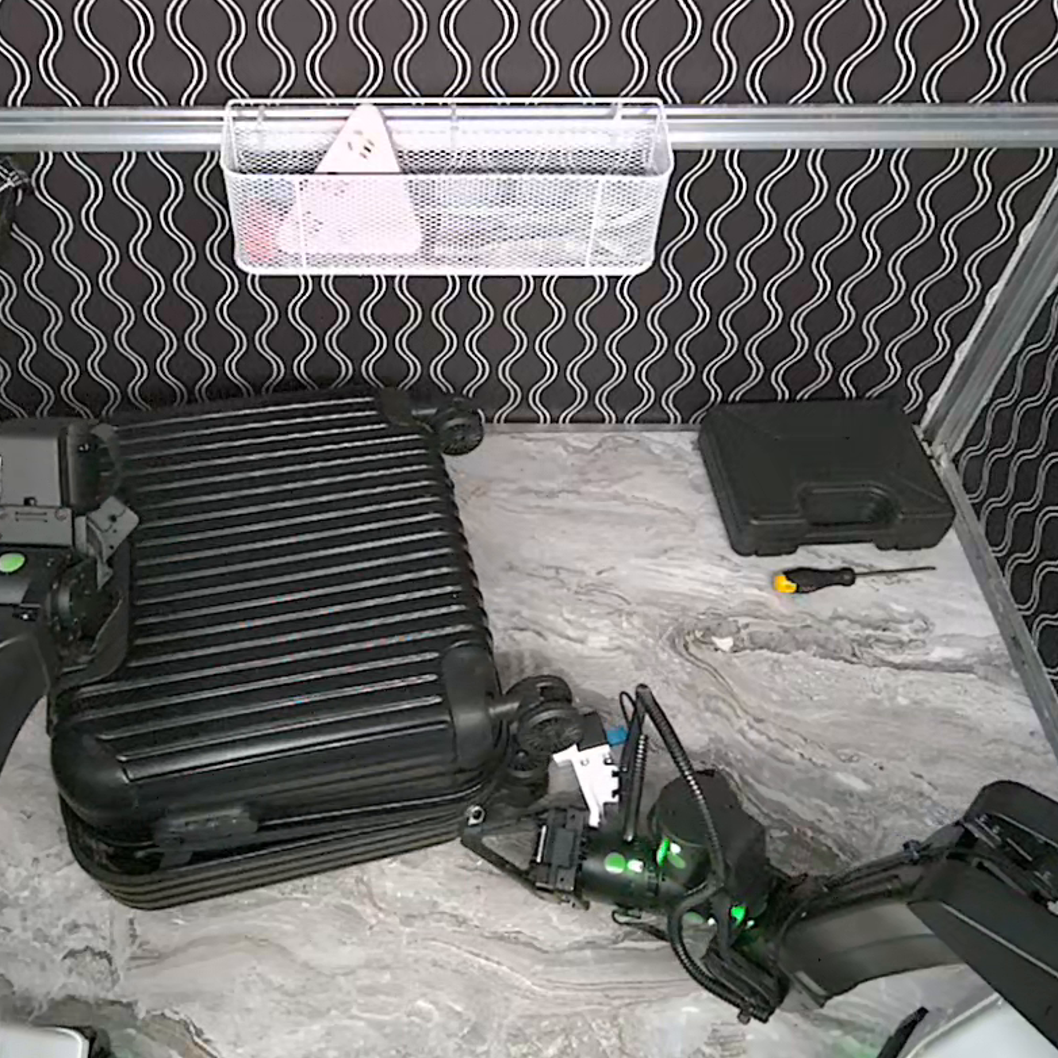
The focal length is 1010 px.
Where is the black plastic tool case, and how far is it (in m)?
(846, 471), 1.098 m
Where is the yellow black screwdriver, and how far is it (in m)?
(794, 581), 1.062 m
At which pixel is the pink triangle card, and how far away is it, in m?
(359, 202), 0.875 m
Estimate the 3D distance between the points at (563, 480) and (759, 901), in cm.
57.9
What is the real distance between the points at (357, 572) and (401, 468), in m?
0.122
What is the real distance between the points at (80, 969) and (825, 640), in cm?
77.4
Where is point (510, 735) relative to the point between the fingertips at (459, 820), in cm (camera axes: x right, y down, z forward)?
3.7, -7.5, -3.7
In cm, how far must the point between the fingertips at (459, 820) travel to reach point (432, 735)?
9.8
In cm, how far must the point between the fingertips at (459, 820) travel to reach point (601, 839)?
11.7
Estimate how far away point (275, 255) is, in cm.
92.1
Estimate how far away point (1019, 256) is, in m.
1.070
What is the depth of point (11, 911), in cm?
86.9
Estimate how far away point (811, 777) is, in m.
0.944
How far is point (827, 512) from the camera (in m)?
1.089
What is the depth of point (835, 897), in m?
0.623
